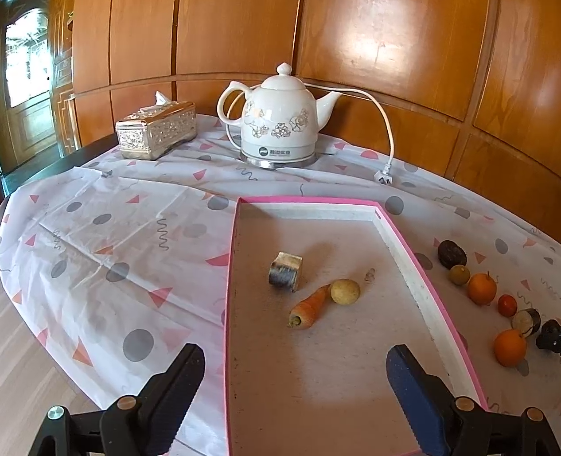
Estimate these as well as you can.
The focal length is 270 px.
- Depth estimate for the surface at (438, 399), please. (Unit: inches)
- About 2.4 in.
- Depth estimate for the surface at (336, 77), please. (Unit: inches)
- About 20.4 in.
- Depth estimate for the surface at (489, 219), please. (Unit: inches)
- About 15.1 in.
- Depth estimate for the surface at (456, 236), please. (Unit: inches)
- About 14.8 in.
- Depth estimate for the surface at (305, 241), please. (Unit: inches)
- About 12.6 in.
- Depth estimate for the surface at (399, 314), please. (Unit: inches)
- About 9.3 in.
